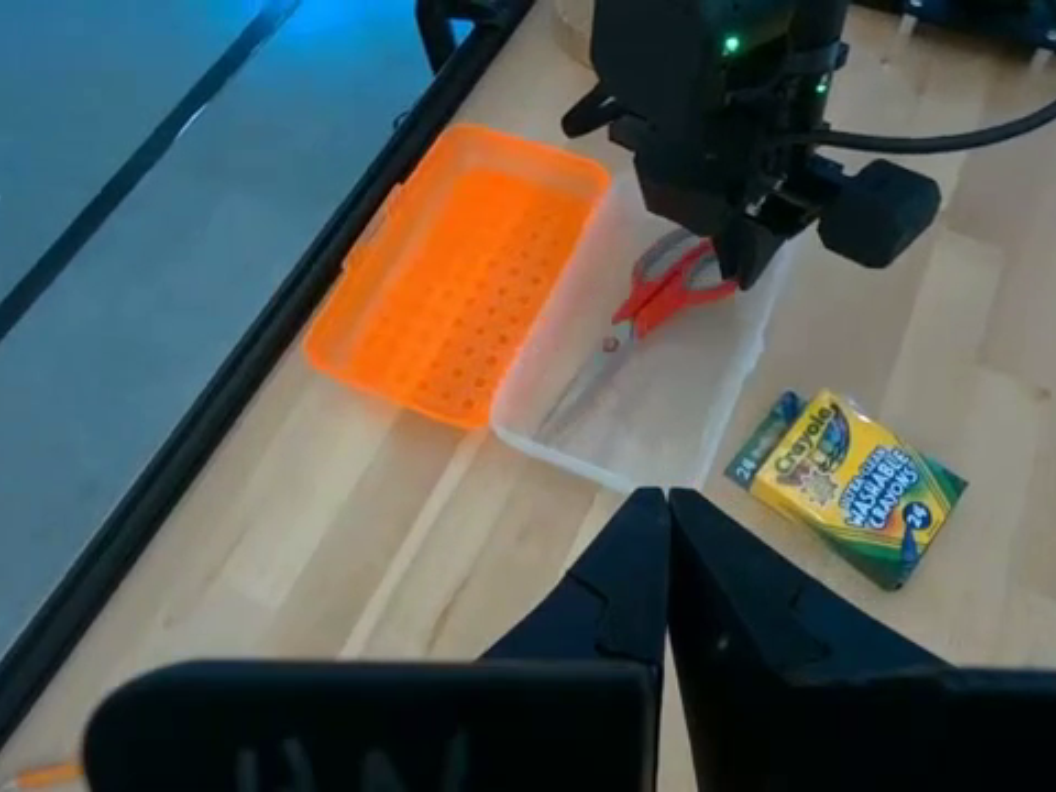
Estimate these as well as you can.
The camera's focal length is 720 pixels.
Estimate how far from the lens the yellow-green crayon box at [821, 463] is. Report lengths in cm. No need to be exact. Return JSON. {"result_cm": 41}
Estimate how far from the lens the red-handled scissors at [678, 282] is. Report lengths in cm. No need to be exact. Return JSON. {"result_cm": 48}
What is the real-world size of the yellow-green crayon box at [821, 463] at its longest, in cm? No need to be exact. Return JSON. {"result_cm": 12}
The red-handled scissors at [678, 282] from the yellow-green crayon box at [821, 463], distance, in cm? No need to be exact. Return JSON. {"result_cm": 16}
